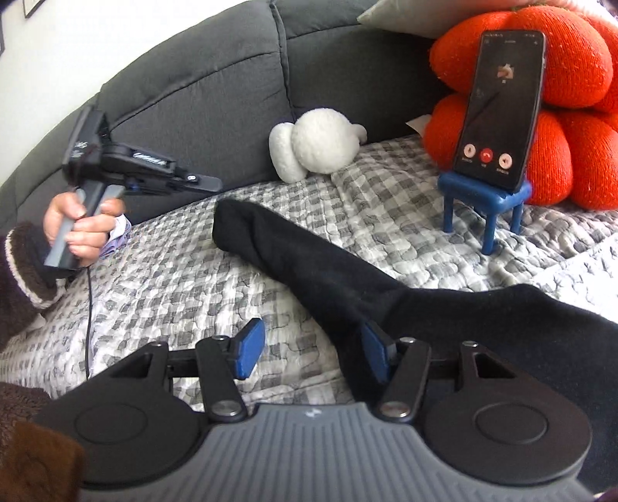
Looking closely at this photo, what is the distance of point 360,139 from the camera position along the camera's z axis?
466mm

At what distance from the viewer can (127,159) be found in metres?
0.23

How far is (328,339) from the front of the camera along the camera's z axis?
8.12 inches

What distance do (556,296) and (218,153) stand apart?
0.56 m

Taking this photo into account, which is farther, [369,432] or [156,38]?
[156,38]

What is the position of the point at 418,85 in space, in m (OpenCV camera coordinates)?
(0.202, -0.319, 0.442)

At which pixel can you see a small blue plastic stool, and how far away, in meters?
[483, 201], 0.199 meters

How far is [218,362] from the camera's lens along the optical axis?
0.255ft

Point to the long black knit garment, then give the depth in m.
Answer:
(309, 266), 0.241 m

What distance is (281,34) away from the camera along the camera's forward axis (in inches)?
19.07

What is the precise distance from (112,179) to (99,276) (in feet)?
0.88

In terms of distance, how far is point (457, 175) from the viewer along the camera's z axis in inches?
9.06

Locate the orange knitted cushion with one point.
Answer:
[579,58]

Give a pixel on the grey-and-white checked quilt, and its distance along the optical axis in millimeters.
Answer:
(174, 270), 369 millimeters

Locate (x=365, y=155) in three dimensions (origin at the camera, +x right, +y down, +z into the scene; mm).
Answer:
(90, -165, 446)

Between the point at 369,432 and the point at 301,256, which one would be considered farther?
the point at 301,256

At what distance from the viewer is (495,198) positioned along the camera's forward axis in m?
0.19

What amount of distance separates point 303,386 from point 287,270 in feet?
0.37

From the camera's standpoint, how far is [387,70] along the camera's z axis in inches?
17.75

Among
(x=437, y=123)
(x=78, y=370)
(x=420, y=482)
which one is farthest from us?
(x=437, y=123)

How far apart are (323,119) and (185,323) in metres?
0.34

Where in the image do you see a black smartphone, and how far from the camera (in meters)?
(498, 112), 0.186 meters

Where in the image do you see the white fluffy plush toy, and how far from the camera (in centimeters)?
(320, 148), 40.5 centimeters
